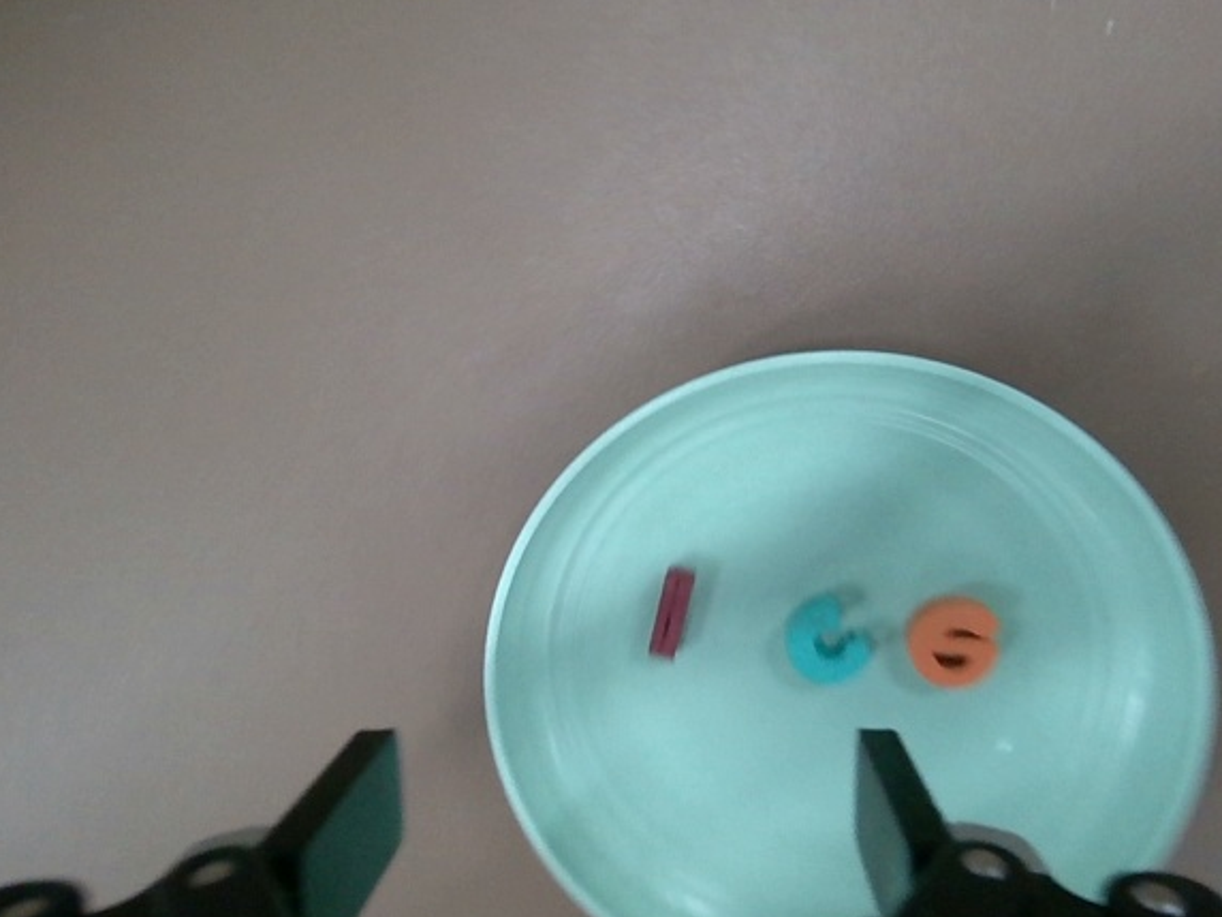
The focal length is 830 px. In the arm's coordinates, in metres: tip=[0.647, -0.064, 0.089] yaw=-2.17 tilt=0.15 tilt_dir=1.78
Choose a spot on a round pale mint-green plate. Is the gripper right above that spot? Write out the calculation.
Round pale mint-green plate: pixel (633, 518)
Where the gripper would land: (674, 599)
Offset right in the picture ≈ -0.011 m
Offset up in the picture ≈ 0.024 m
Picture right, in the arm's axes = (cos(yaw), sin(yaw)) = (cos(-2.17), sin(-2.17)) = (-0.564, -0.826)
Picture up, in the arm's axes = (-sin(yaw), cos(yaw)) = (0.826, -0.564)
Move = offset right × picture right + offset up × picture up = -0.011 × (-0.564, -0.826) + 0.024 × (0.826, -0.564) = (0.026, -0.004) m
Goal = tip + move = (0.647, -0.064) + (0.026, -0.004) = (0.673, -0.068) m
Length of the move = √(0.026² + (-0.004)²) = 0.026 m
Lined up (within 0.02 m)? 0.026 ≥ 0.02, so no
